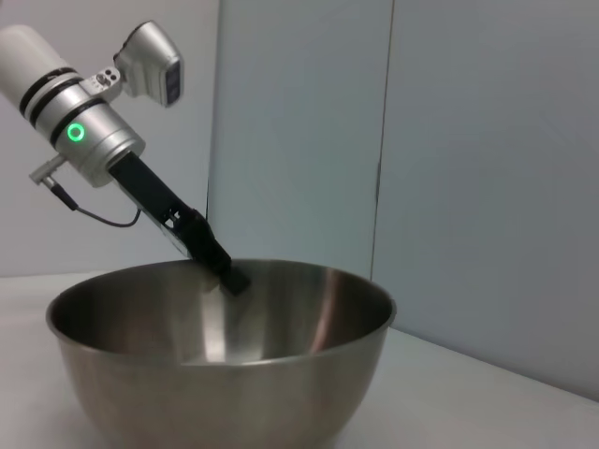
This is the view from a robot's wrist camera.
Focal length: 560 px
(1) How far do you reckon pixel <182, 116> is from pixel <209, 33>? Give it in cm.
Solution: 14.8 cm.
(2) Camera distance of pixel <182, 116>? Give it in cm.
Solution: 94.2 cm.
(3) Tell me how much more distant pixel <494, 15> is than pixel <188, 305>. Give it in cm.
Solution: 12.5 cm.
